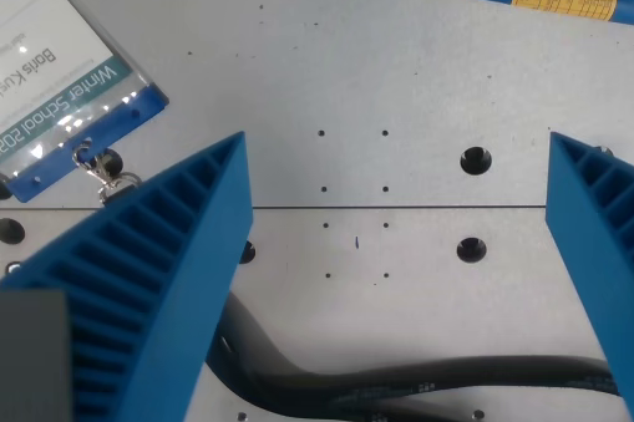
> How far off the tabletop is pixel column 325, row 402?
Approx. 16 millimeters.
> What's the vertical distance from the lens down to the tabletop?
Approx. 392 millimeters.
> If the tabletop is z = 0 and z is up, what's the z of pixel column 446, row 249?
Approx. 0 millimeters.
